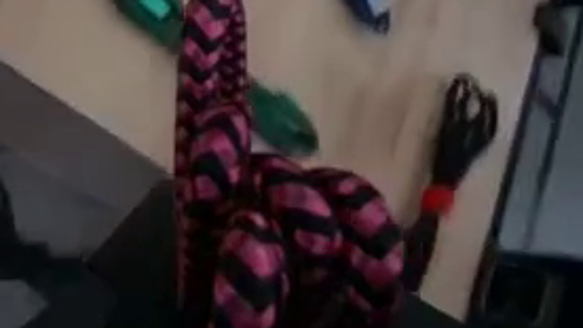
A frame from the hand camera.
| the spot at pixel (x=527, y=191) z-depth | 269.0 cm |
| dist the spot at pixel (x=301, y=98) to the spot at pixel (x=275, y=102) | 4.1 cm |
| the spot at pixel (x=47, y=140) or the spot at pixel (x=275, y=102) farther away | The spot at pixel (x=275, y=102) |
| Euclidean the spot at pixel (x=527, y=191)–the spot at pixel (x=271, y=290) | 275.0 cm |
